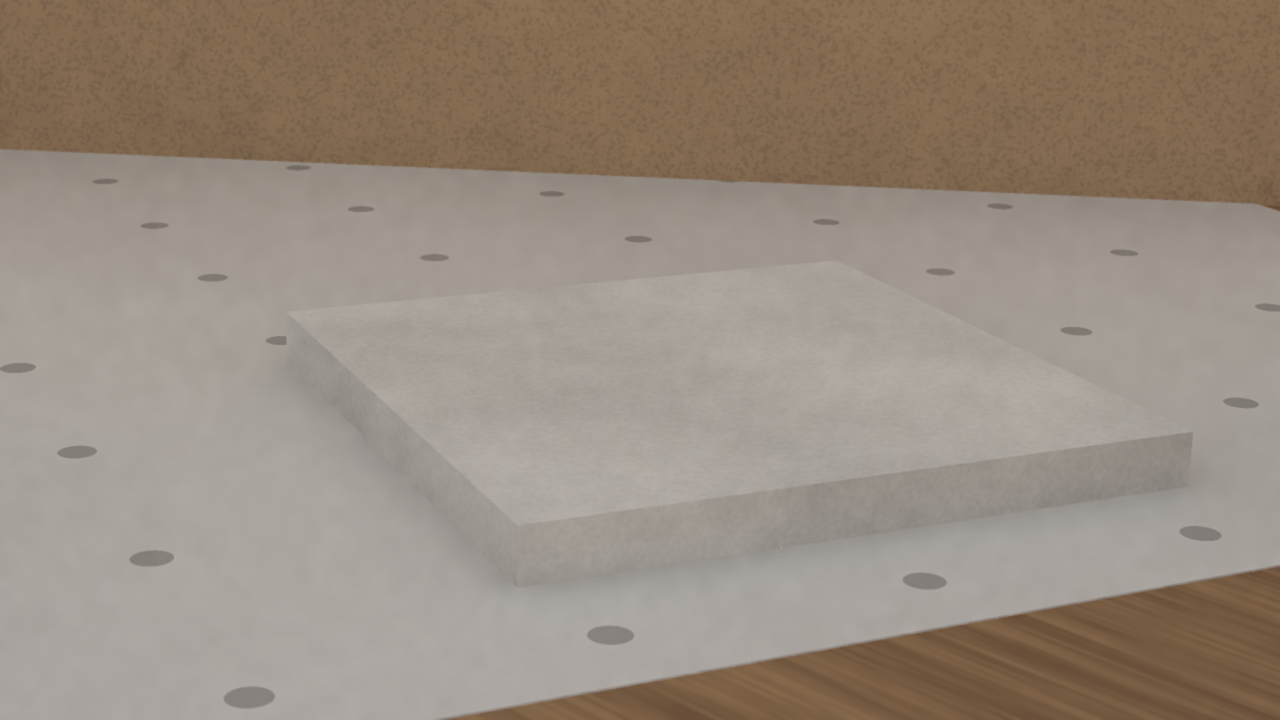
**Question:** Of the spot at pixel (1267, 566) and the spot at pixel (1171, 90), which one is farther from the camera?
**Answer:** the spot at pixel (1171, 90)

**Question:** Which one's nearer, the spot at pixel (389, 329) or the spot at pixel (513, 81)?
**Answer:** the spot at pixel (389, 329)

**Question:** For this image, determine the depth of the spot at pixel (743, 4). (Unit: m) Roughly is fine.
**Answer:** around 0.46 meters

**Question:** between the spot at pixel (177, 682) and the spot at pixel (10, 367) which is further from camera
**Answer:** the spot at pixel (10, 367)

